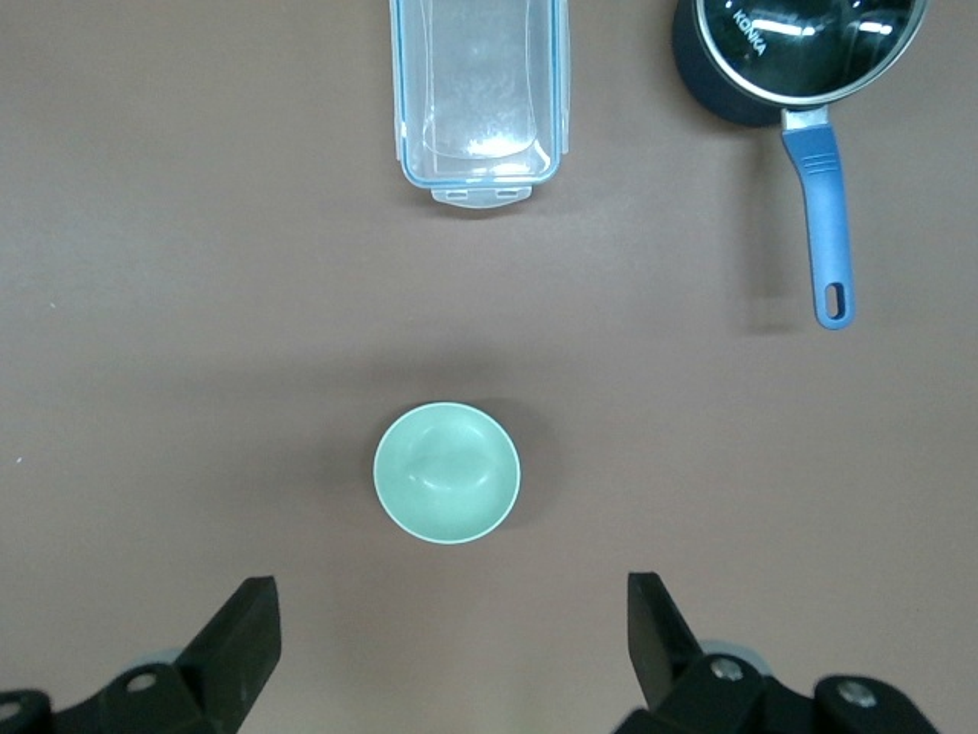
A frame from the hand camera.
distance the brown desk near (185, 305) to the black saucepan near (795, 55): 23 in
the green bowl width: 5 in
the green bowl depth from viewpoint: 23 in
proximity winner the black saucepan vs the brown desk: the black saucepan
